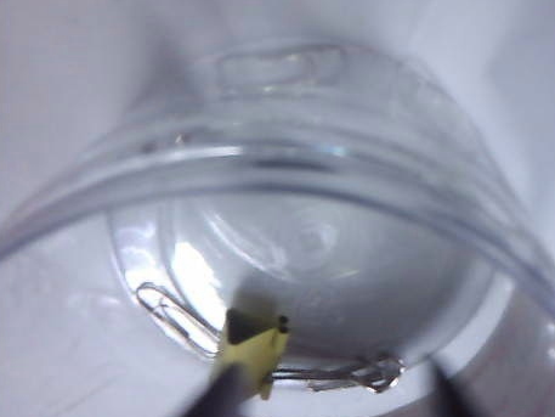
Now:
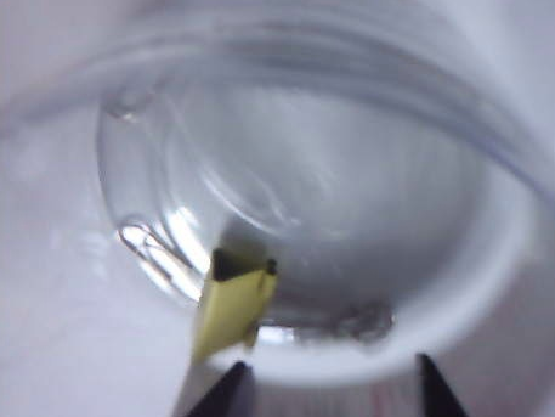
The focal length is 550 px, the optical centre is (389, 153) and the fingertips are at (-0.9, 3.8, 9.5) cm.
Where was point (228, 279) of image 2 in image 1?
[243, 341]
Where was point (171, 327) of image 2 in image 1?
[190, 380]
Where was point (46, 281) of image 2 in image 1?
[68, 342]
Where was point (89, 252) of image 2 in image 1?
[108, 314]
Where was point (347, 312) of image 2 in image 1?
[357, 364]
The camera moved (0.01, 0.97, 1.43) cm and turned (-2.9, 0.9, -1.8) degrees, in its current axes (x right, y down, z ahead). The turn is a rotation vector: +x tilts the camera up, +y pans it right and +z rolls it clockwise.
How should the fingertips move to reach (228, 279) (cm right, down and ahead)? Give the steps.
Match in image 1: (243, 341)
Lens distortion: small
With the camera's turn undone = (243, 341) rotated by (2.9, -0.9, 1.8) degrees = (231, 306)
Parallax in y = 306 - 279 = 27 px
Pixels from centre = 306 - 153 = 153 px
Depth = (focal length * move down - pixels from centre * move ahead) / parallax = (550 * 0.97 - 153 * 1.43) / 27 = (533.5 - 218.79) / 27 = 314.71 / 27 = 11.7 cm
Right of the camera = (x - centre x) * depth / focal length = (228 - 389) * 11.7 / 550 = -3.4 cm
Down from the camera = (y - centre y) * depth / focal length = (279 - 153) * 11.7 / 550 = 2.7 cm
Offset = (right, down, depth) - fingertips = (-3.4, 2.7, 11.7) - (-0.9, 3.8, 9.5) = (-2.5, -1.1, 2.2) cm
If I closed now, would that point be between the fingertips? no
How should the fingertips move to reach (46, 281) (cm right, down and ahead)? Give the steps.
Match in image 1: (68, 342)
Lens distortion: small
With the camera's turn undone = (68, 342) rotated by (2.9, -0.9, 1.8) degrees = (56, 303)
Parallax in y = 303 - 281 = 22 px
Pixels from centre = 303 - 153 = 150 px
Depth = (focal length * move down - pixels from centre * move ahead) / parallax = (550 * 0.97 - 150 * 1.43) / 22 = (533.5 - 214.5) / 22 = 319 / 22 = 14.5 cm
Right of the camera = (x - centre x) * depth / focal length = (46 - 389) * 14.5 / 550 = -9.0 cm
Down from the camera = (y - centre y) * depth / focal length = (281 - 153) * 14.5 / 550 = 3.4 cm
Offset = (right, down, depth) - fingertips = (-9.0, 3.4, 14.5) - (-0.9, 3.8, 9.5) = (-8.1, -0.4, 5.0) cm
If I closed now, would that point be between the fingertips? no
